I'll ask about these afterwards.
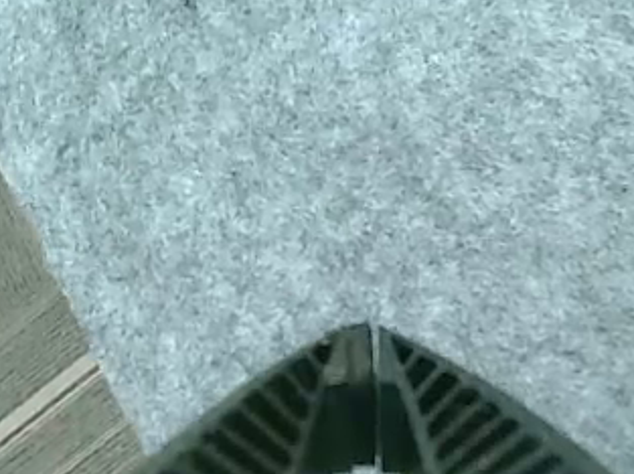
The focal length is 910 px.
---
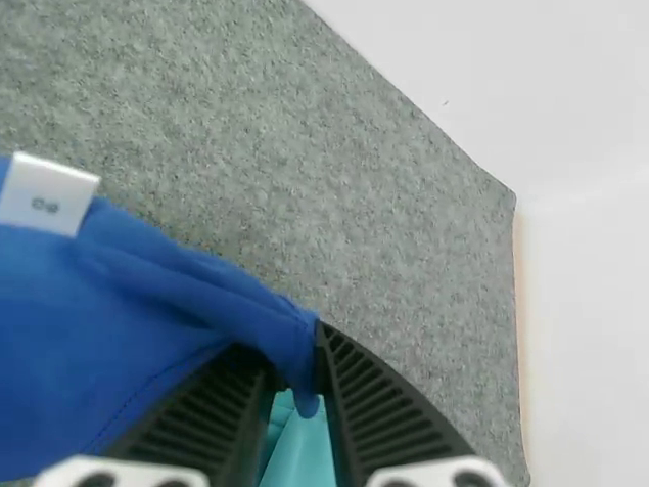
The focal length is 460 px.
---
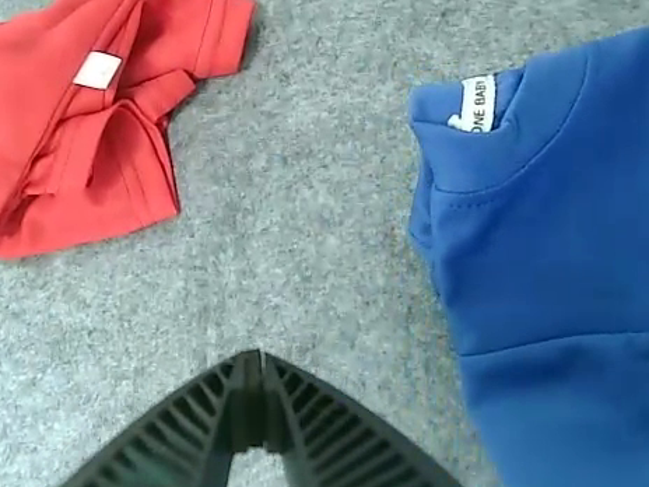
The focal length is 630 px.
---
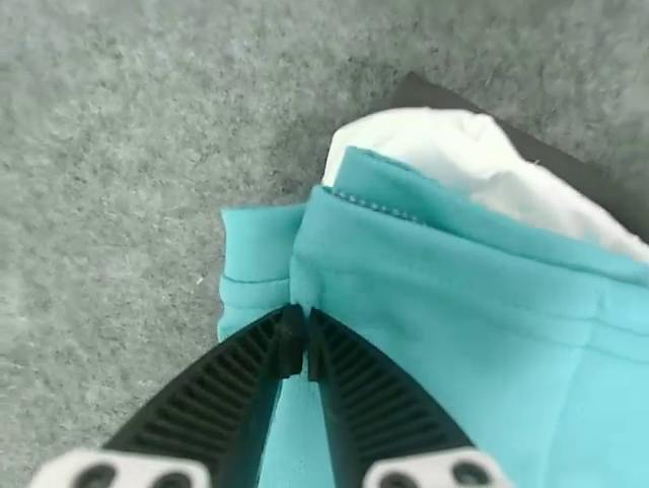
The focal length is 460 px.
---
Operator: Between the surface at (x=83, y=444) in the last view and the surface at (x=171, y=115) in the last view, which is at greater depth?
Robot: the surface at (x=83, y=444) in the last view
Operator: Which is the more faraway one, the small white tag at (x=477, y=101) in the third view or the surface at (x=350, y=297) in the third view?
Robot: the surface at (x=350, y=297) in the third view
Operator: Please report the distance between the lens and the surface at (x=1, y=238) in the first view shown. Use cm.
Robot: 123.6 cm
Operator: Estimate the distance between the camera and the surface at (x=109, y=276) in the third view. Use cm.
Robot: 26.5 cm
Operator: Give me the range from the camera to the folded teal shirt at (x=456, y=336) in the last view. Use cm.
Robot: 13.7 cm
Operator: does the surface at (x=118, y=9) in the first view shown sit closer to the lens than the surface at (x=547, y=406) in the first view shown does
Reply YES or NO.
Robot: NO
